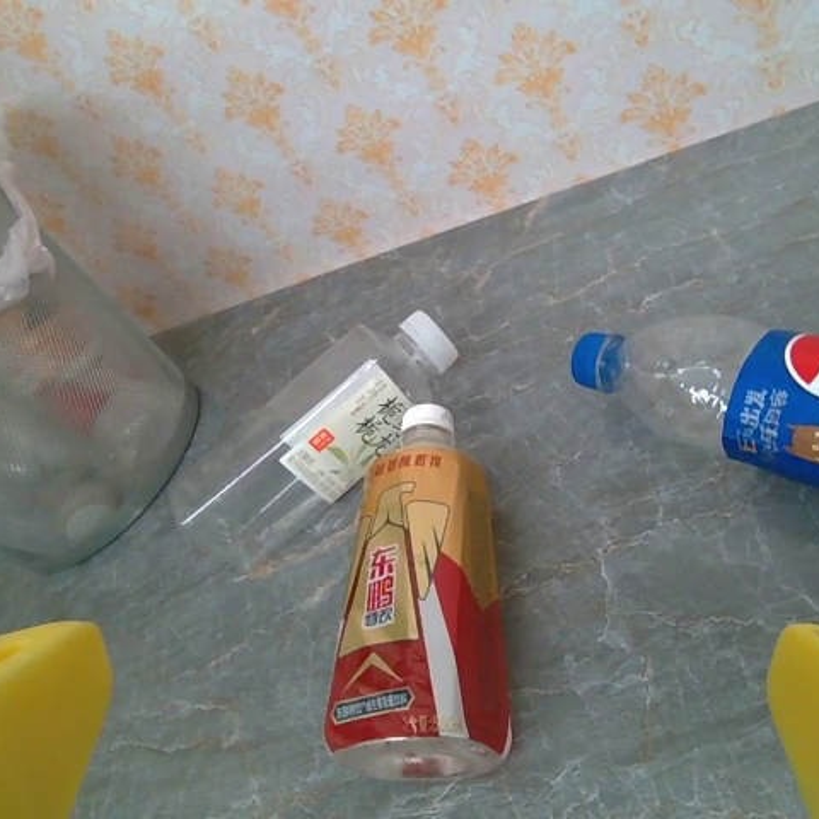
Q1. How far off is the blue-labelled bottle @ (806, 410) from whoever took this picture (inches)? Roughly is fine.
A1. 10 inches

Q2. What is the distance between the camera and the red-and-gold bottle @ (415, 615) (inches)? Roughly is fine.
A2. 11 inches

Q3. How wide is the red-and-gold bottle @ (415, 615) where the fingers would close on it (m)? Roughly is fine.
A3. 0.07 metres

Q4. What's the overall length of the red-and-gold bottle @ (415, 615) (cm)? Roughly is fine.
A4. 18 centimetres

